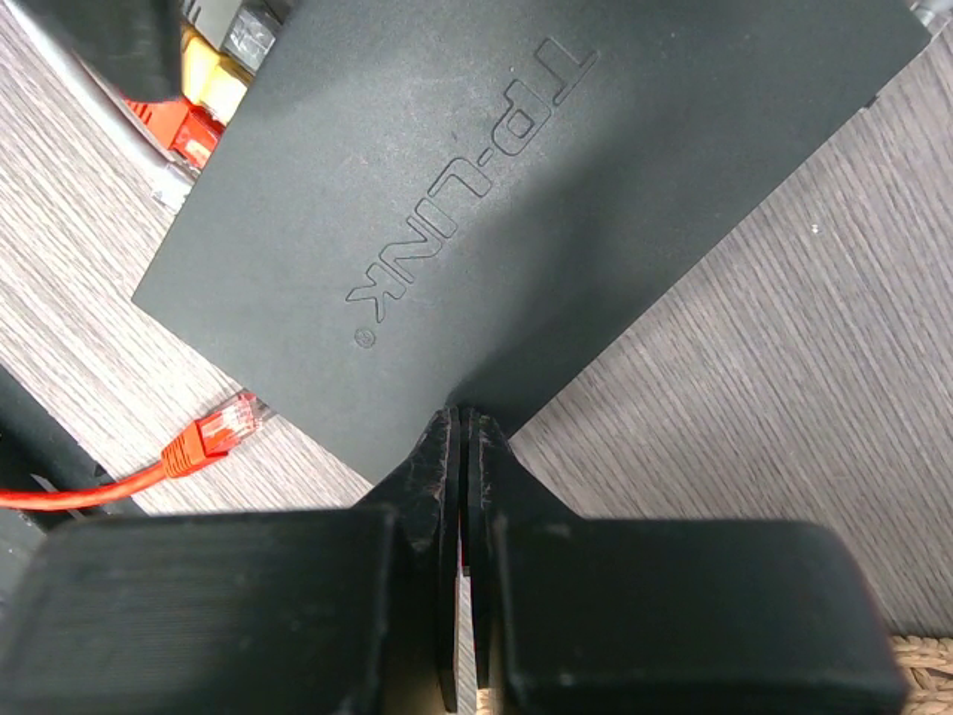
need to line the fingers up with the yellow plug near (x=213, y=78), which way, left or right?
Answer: Left, I think.
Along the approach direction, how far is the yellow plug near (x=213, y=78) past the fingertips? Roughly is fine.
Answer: About 6 centimetres, forward only.
